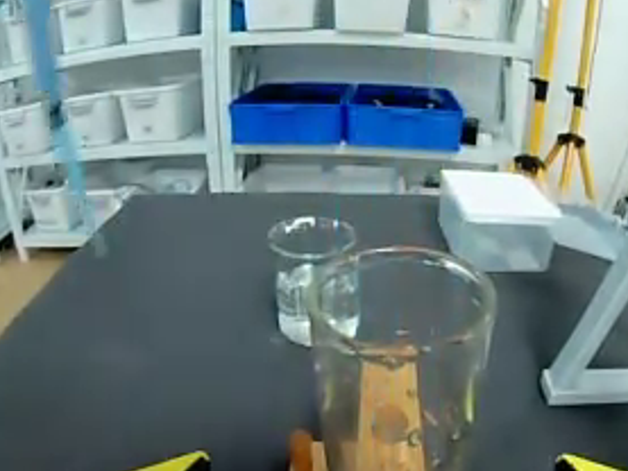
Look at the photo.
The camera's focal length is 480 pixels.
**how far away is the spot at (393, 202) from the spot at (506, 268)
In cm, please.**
20.6 cm

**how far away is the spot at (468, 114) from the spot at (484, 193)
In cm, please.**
185.6 cm

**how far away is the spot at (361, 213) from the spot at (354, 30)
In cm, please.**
117.2 cm

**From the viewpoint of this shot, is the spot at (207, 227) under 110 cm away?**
Yes

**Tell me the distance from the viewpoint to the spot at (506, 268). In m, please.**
0.458 m

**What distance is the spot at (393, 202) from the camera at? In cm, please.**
62.7 cm

